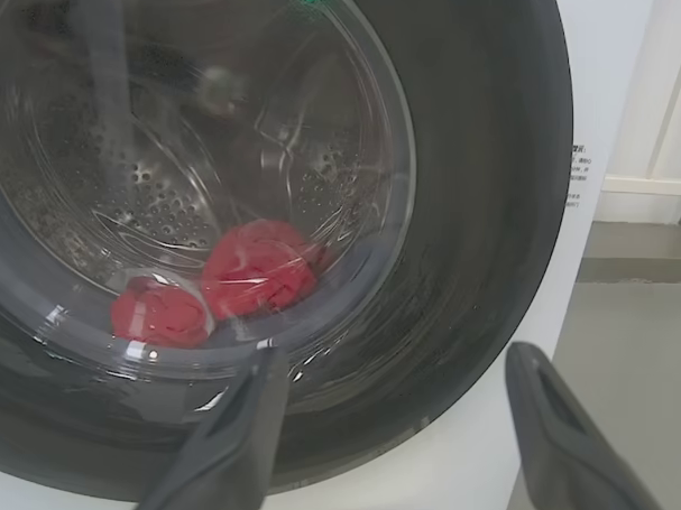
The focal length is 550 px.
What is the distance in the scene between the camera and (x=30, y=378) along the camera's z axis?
0.39 m

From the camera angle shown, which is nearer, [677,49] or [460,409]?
[460,409]

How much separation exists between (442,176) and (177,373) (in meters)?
0.25

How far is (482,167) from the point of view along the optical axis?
0.33 meters

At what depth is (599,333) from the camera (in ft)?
3.65

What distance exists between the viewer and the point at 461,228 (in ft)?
1.16

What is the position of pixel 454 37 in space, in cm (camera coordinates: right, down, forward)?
(6.2, -11.5, 29.9)

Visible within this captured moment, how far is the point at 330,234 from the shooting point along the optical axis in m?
0.46

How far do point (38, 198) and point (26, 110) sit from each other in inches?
2.68

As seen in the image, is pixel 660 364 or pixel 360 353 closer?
pixel 360 353

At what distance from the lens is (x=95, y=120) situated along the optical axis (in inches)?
16.35

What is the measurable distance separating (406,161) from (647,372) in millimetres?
879

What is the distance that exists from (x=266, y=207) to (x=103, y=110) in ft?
0.44

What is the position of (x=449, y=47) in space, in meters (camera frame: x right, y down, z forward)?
(0.060, -0.112, 0.304)

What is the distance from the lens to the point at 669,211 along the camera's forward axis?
150.5 cm

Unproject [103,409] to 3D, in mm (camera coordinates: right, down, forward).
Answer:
(-168, 111, 398)

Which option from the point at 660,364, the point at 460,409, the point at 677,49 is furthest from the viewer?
the point at 677,49

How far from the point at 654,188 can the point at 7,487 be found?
1.48 m

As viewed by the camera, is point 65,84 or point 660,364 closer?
point 65,84

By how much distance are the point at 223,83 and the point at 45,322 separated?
0.689 ft

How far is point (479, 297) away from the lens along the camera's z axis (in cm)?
36.7

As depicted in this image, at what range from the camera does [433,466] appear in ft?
1.61

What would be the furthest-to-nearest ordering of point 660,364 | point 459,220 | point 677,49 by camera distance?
point 677,49
point 660,364
point 459,220
